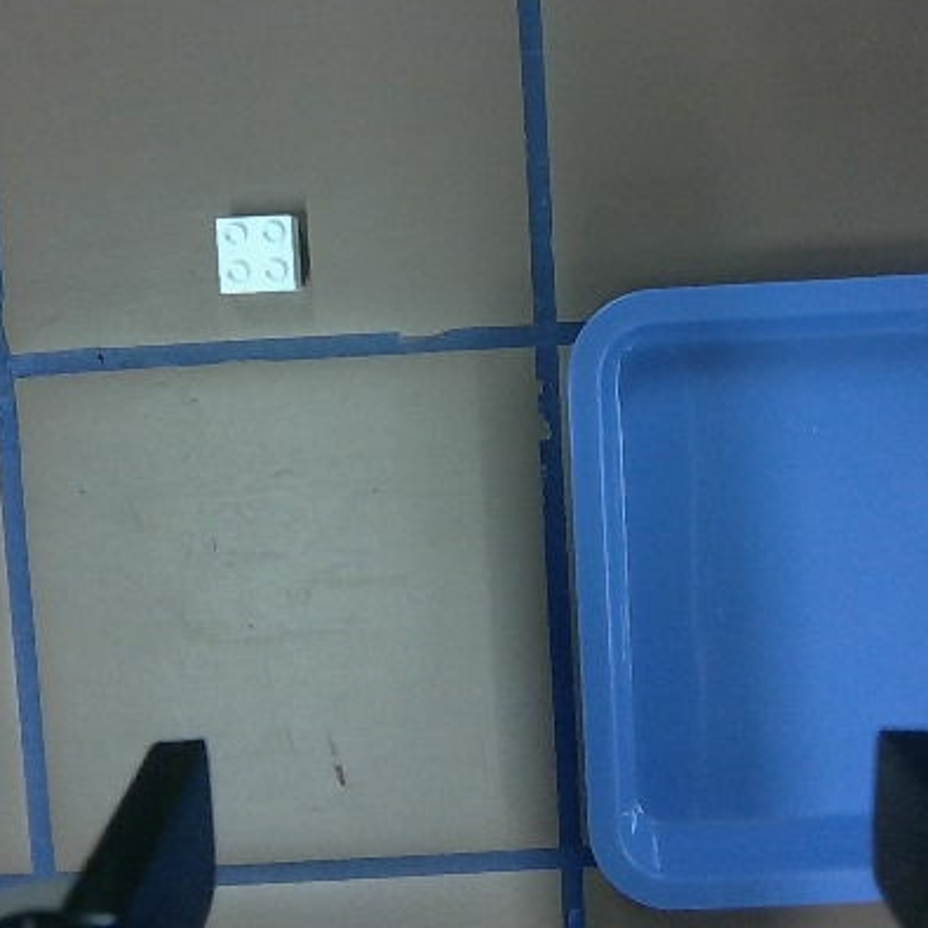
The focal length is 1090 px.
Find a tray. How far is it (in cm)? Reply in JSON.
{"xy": [891, 579], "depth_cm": 48.2}
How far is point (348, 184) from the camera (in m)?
0.477
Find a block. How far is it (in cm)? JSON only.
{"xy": [261, 252], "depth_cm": 47.5}
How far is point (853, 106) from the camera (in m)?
0.470
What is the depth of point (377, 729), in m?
0.495
